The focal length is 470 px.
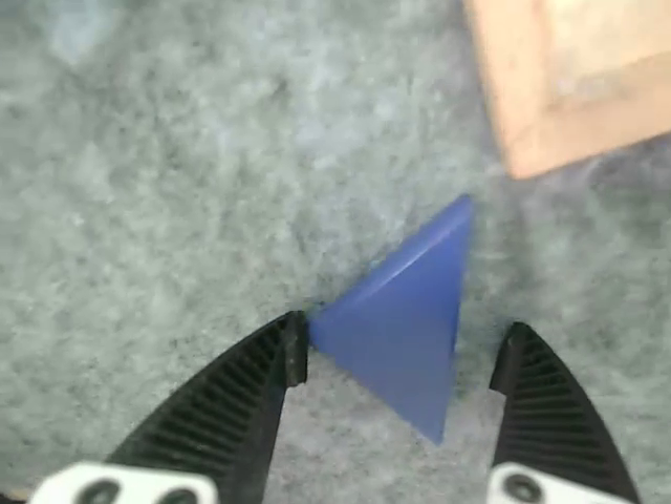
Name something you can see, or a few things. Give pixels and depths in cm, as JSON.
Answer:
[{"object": "dark blue triangle", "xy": [404, 315], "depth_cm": 10.7}]

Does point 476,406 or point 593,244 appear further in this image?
point 476,406

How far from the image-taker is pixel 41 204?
0.347 ft

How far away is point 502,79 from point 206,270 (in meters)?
0.074

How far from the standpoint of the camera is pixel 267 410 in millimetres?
96

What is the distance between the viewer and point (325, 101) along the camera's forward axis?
0.306ft

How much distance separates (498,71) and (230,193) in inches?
2.27

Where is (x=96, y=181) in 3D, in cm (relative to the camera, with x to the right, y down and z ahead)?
(-5.0, -1.4, 10.3)

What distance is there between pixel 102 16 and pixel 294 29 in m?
0.035

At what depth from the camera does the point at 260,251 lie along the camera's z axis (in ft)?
0.358

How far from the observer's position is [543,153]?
0.086 meters

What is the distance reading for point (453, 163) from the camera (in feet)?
0.321

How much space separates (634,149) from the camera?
0.096 m

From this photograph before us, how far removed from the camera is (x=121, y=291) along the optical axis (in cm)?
11.5

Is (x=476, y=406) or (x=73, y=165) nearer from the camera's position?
(x=73, y=165)

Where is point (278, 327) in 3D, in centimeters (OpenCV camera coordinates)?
(-1.2, 1.9, 11.1)

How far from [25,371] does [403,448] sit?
4.16 inches

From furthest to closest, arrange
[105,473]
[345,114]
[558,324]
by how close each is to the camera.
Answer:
[558,324] > [345,114] > [105,473]
